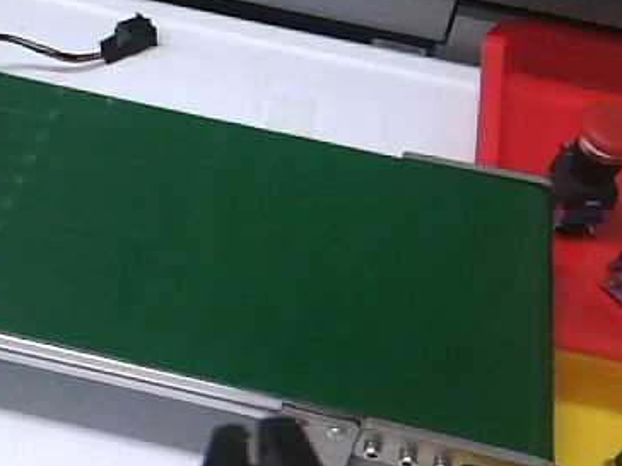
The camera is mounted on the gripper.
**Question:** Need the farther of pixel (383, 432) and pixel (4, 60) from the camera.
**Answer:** Pixel (4, 60)

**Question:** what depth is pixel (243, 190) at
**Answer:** Approx. 0.41 meters

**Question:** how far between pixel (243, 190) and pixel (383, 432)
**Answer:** Approx. 0.14 meters

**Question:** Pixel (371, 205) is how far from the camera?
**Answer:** Approx. 0.41 meters

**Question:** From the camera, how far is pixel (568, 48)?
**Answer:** Approx. 0.57 meters

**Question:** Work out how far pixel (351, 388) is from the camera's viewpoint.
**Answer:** Approx. 0.35 meters

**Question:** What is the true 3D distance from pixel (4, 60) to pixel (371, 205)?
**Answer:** Approx. 0.28 meters

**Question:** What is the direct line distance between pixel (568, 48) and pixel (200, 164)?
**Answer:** Approx. 0.29 meters

